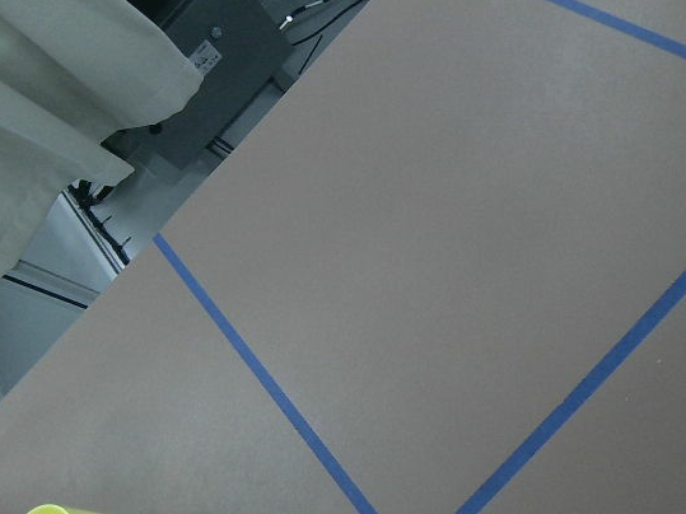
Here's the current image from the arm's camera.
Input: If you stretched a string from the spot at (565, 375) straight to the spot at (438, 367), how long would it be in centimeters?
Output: 8.7
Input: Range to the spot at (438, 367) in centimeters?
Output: 42.1
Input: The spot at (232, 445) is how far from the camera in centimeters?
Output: 47.2
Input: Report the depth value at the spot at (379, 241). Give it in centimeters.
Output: 48.3
